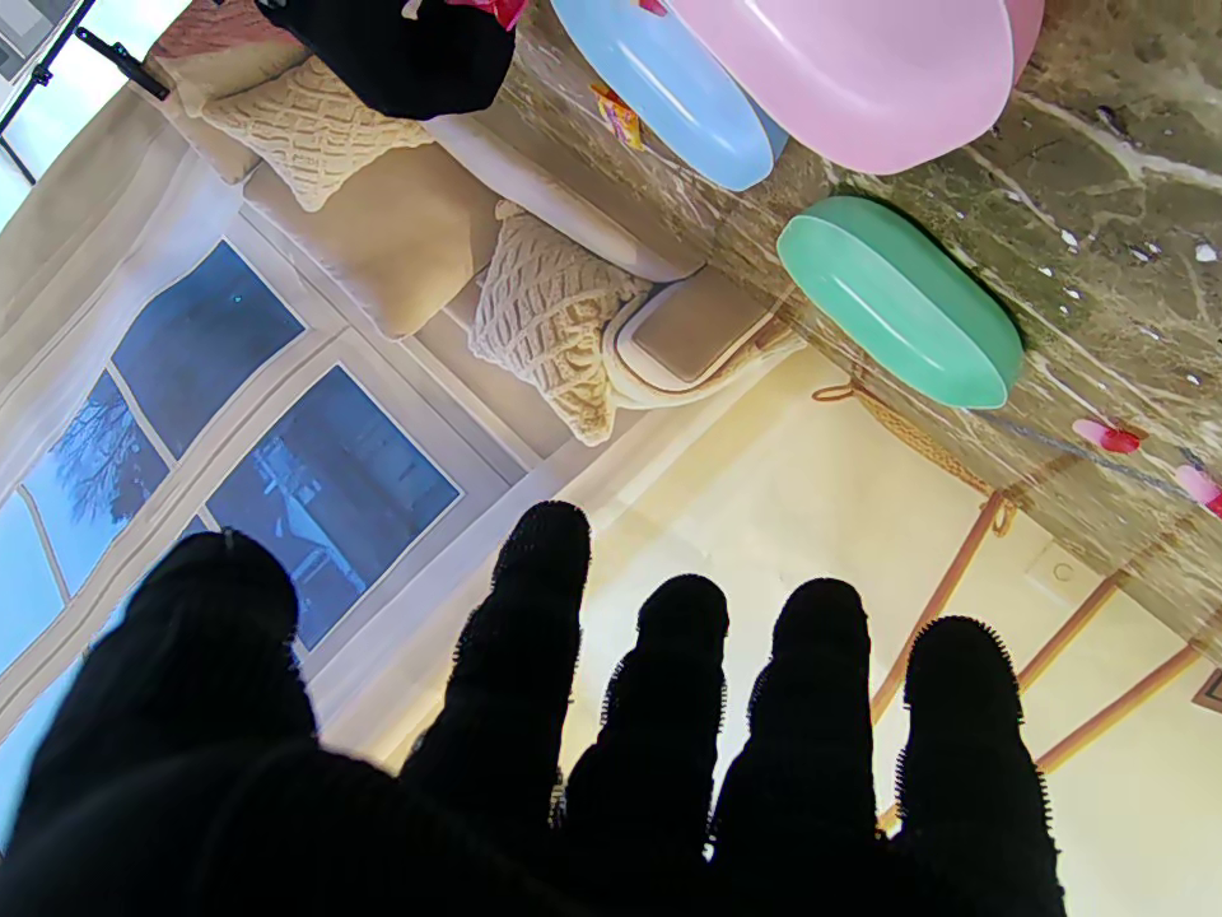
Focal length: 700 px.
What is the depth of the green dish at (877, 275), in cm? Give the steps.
Actual size: about 12.3 cm
Edge pixels: (807, 210), (1007, 398)
Apparent size = sqrt((1007 - 807)^2 + (398 - 210)^2) = 274 px
Depth = focal length * actual size / apparent size = 700 * 12.3 / 274 = 31.4 cm
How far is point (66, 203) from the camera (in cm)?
96.6
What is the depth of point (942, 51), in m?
0.184
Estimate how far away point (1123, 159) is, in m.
0.178
